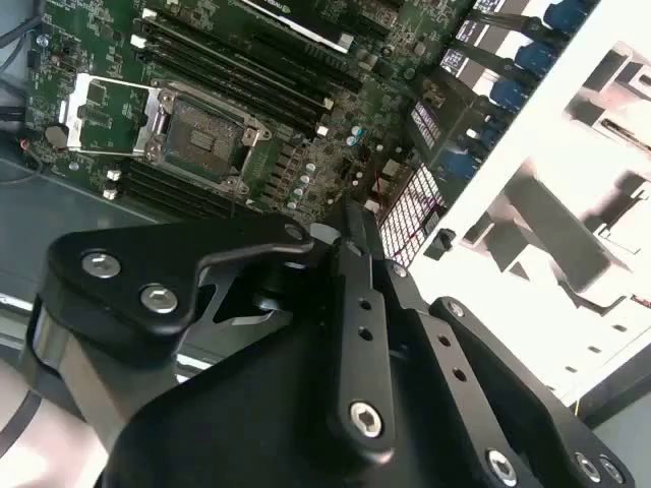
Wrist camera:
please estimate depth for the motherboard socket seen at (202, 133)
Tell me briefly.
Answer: The range from the camera to the motherboard socket seen at (202, 133) is 33.8 cm.
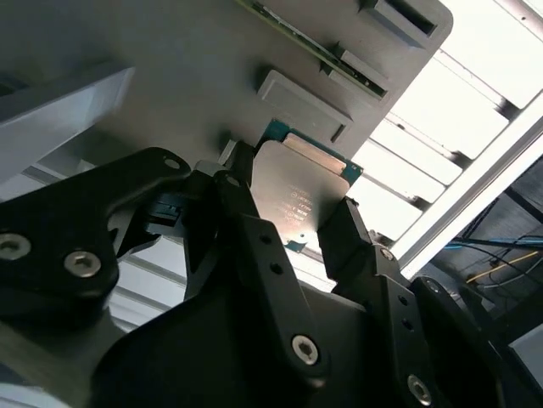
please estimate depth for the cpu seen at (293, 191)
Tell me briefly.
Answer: The range from the camera to the cpu seen at (293, 191) is 14.2 cm.
